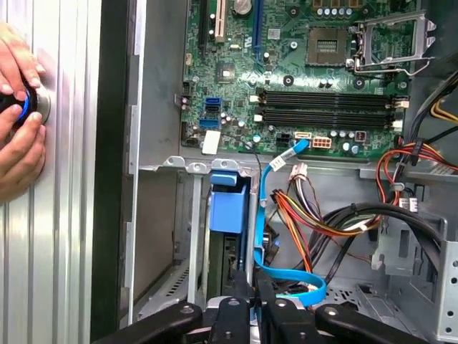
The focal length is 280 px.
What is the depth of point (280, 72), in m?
0.314
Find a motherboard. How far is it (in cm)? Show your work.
Location: (280, 72)
Edges: (183, 73), (409, 81)
Size in the image = √((409 - 183)² + (81 - 73)²) = 226 px
Physical size ≈ 24.5 cm
Depth = focal length · physical size / size in the image = 280 · 24.5 / 226 = 30.4 cm
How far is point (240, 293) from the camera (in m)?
0.130
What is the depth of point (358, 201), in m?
0.319
